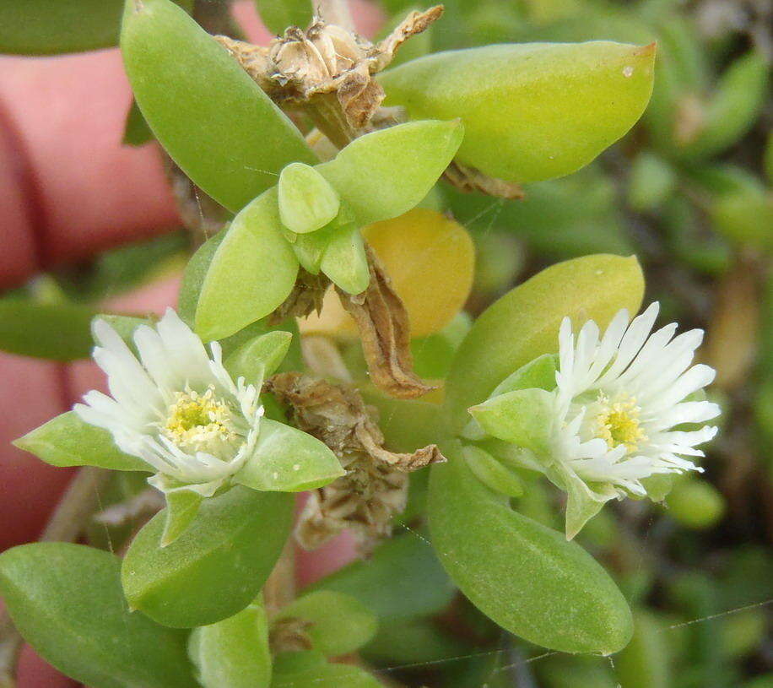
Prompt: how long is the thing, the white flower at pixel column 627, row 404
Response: 1.8 centimeters

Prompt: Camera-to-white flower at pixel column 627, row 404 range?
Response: 10.6 centimeters

